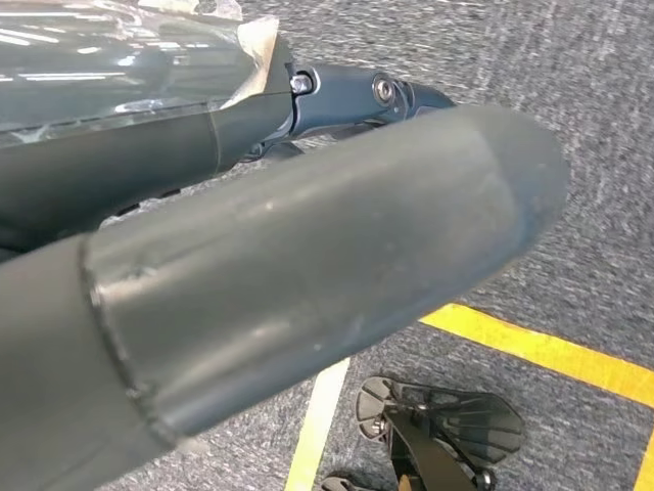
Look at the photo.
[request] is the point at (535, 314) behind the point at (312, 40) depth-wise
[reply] No
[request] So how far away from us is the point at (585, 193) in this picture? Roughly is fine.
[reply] About 0.59 meters
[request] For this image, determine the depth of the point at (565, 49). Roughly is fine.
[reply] About 0.60 meters
